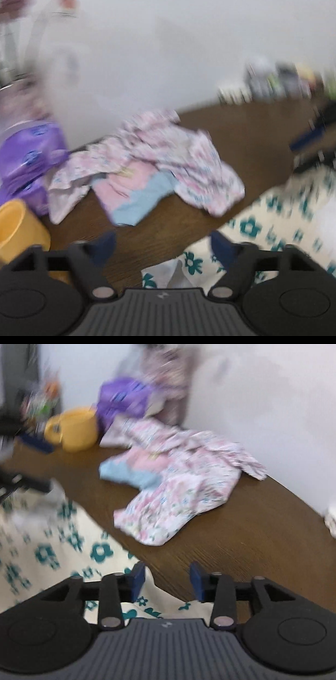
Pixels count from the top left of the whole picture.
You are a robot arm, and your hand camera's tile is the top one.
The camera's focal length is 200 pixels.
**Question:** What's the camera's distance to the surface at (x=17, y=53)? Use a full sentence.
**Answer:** The surface at (x=17, y=53) has a depth from the camera of 33 cm.

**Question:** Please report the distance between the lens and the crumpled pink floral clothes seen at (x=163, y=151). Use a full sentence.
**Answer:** The range from the camera to the crumpled pink floral clothes seen at (x=163, y=151) is 35 cm.

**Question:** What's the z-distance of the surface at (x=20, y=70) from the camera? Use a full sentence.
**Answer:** The surface at (x=20, y=70) lies at roughly 36 cm from the camera.

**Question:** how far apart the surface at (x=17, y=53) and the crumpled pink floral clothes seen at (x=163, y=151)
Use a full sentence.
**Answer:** The direct distance between the surface at (x=17, y=53) and the crumpled pink floral clothes seen at (x=163, y=151) works out to 44 cm.

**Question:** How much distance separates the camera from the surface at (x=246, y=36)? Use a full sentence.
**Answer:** The depth of the surface at (x=246, y=36) is 52 cm.

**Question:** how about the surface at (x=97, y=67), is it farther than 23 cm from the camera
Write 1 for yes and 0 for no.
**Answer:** 1

